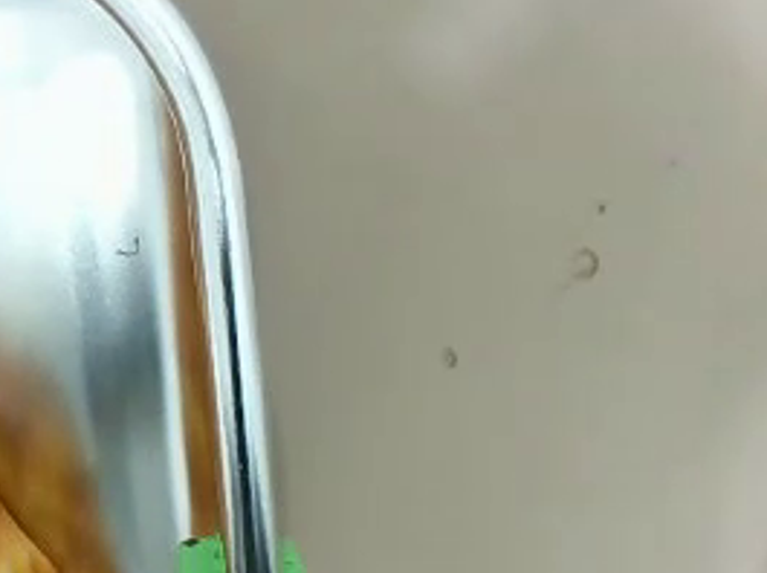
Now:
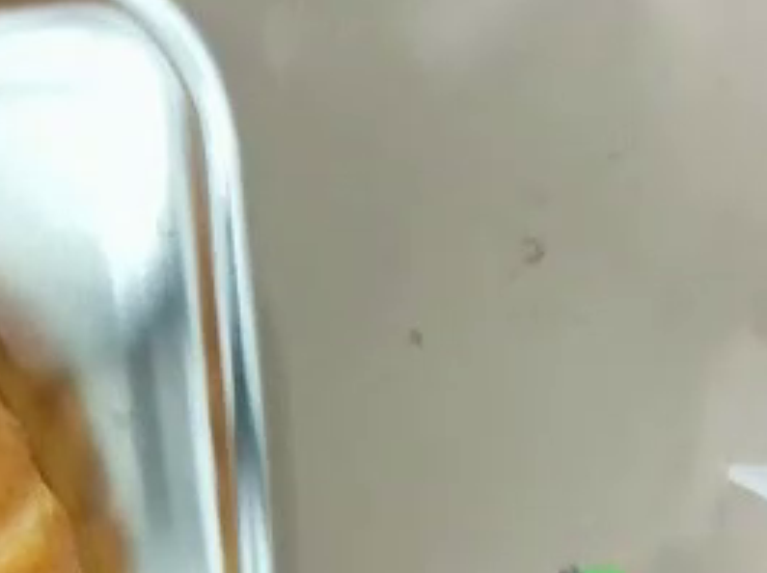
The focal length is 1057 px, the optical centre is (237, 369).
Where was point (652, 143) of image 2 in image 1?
[729, 149]
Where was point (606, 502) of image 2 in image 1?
[648, 546]
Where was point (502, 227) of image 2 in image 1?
[556, 236]
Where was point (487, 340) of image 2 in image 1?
[531, 363]
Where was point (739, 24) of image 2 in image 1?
out of view
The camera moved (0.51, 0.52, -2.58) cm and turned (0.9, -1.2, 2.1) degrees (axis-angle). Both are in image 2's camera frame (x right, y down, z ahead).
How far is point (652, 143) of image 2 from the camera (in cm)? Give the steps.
Match in image 1: (729, 149)
Lens distortion: too large to triangulate
Estimated depth: about 17.5 cm
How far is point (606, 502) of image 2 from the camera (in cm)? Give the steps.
Match in image 1: (648, 546)
Lens distortion: too large to triangulate
Estimated depth: about 20.4 cm
